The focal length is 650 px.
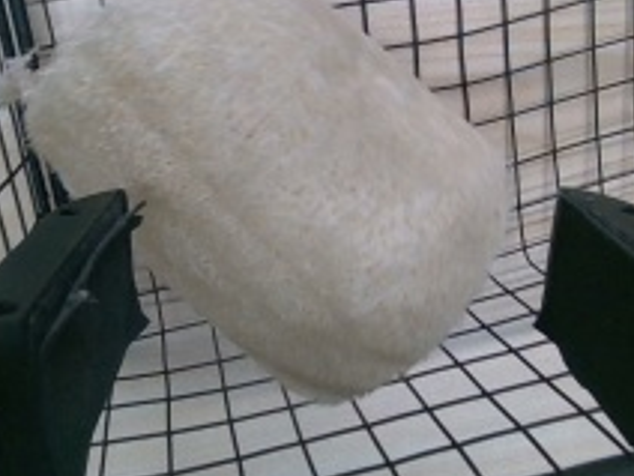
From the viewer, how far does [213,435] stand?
192 millimetres

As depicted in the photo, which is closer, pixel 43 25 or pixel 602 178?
pixel 43 25

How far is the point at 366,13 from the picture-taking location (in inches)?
6.42

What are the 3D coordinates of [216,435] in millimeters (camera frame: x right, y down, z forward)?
(-30, 57, 192)

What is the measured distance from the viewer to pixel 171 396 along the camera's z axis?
0.184 metres

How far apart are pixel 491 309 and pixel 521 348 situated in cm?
1.7

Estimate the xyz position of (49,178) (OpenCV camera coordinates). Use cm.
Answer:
(-6.5, -1.5, 15.3)

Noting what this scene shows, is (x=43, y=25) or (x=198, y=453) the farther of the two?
(x=198, y=453)

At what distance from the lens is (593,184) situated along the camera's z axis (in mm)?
193

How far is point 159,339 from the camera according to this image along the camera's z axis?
178 millimetres

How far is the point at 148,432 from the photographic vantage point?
0.609 ft

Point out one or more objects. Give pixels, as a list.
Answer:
- sponge (273, 178)

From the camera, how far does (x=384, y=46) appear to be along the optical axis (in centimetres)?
16.7

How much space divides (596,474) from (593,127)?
0.109 m

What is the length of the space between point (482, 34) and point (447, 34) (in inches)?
0.40

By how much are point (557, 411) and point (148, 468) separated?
130mm

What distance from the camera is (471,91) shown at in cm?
17.6
